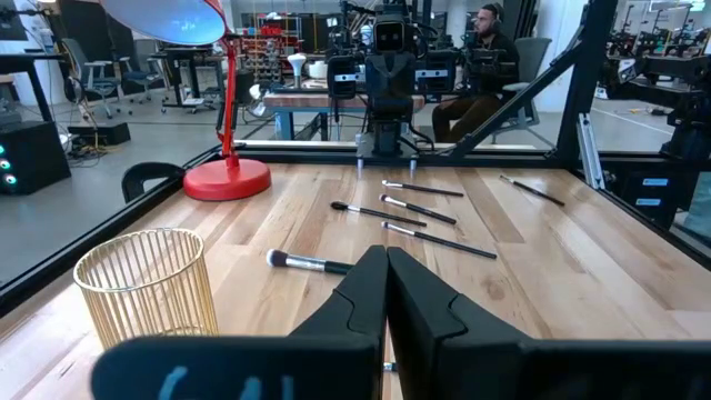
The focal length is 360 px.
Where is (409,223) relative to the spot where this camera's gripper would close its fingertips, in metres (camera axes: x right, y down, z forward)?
(0.062, 0.009, 0.399)

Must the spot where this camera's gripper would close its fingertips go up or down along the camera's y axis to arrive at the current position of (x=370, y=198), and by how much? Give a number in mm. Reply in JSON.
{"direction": "up", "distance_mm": 28}

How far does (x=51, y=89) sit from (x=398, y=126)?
15.428 feet

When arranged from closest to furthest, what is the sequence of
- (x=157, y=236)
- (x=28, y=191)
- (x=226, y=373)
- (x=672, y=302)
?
(x=226, y=373) < (x=157, y=236) < (x=672, y=302) < (x=28, y=191)

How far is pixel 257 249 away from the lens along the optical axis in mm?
448

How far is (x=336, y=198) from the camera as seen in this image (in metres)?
0.594

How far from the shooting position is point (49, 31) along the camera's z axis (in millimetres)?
3558

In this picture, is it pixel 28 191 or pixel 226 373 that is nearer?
pixel 226 373

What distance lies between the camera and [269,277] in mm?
396

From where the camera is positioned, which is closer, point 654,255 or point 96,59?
point 654,255

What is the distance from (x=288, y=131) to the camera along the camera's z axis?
1784 millimetres

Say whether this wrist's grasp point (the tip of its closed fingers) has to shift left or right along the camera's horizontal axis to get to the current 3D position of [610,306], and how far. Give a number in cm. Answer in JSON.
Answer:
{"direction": "right", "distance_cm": 23.7}

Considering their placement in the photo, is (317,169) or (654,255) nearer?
(654,255)

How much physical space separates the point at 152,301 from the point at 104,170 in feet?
12.536

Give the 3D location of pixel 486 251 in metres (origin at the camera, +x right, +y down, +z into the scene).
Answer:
(0.158, 0.059, 0.443)

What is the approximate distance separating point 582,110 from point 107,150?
442.8 centimetres

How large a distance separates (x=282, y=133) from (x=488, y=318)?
1804 mm

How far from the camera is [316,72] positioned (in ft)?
6.957

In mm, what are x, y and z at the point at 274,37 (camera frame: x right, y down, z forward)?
(-933, -1871, 4023)

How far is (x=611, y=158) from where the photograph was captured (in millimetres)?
720

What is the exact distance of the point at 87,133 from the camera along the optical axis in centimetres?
373.2

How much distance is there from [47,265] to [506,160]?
744 millimetres

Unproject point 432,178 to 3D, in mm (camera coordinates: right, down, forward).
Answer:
(140, -48, 676)

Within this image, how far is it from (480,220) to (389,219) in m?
0.131

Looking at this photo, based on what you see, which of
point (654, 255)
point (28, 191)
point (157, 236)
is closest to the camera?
point (157, 236)

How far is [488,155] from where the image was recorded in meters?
0.750

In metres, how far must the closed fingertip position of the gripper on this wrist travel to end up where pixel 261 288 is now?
0.298
